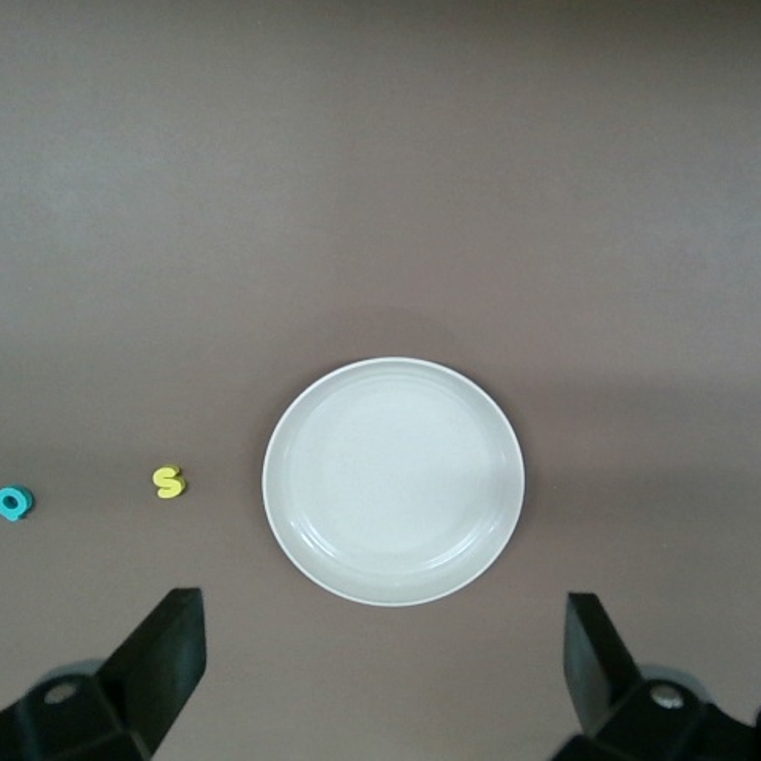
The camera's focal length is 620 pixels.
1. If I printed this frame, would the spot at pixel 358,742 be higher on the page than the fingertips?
no
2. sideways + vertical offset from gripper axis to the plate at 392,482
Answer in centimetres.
left by 1.6, then down by 5.6
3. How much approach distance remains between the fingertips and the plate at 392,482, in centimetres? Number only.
31.7
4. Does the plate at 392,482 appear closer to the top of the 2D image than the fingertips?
yes
